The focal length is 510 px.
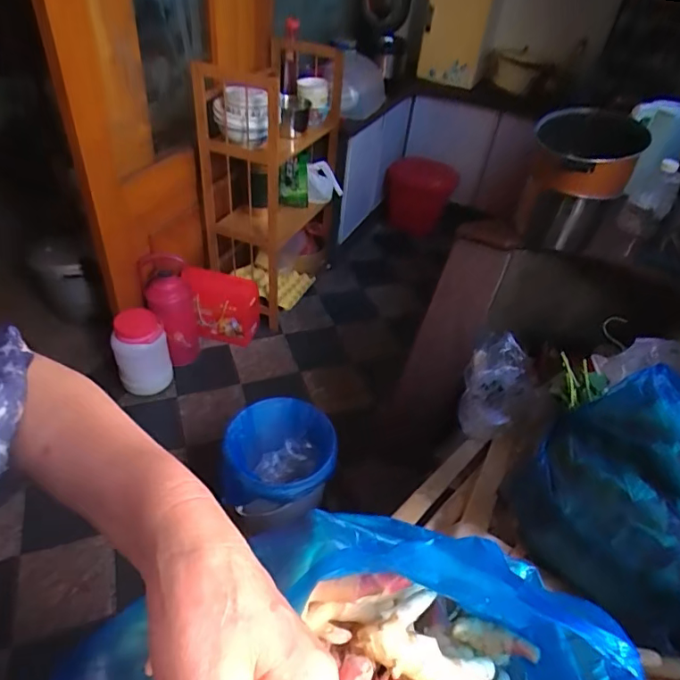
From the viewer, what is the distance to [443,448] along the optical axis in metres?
1.481

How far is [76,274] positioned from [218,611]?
2.156 m

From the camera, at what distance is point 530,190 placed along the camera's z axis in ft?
4.049

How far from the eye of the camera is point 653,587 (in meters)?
0.597

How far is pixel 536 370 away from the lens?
4.767 feet

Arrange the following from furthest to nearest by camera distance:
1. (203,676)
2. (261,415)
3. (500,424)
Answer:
(261,415), (500,424), (203,676)

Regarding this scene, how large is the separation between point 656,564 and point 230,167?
75.55 inches

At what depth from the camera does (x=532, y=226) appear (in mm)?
1276

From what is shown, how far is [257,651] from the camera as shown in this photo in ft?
0.624

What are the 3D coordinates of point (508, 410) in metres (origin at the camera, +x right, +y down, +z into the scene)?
(0.439, 0.183, 1.319)

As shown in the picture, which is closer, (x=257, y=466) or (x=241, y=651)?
(x=241, y=651)

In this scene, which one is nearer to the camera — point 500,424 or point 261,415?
point 500,424

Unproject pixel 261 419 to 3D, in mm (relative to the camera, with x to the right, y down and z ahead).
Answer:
(-222, 224, 1419)

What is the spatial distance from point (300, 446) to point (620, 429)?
92.9cm

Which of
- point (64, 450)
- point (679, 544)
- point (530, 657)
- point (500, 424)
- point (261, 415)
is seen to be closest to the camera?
point (64, 450)

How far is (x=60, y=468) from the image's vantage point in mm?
290

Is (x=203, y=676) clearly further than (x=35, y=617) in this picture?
No

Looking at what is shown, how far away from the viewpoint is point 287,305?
7.204ft

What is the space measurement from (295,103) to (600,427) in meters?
1.939

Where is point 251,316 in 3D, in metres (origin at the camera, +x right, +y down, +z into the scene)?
(-0.381, -0.101, 2.167)

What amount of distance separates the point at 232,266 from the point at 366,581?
6.956ft

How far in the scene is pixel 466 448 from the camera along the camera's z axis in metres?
1.181

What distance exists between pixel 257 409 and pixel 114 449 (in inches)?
45.53
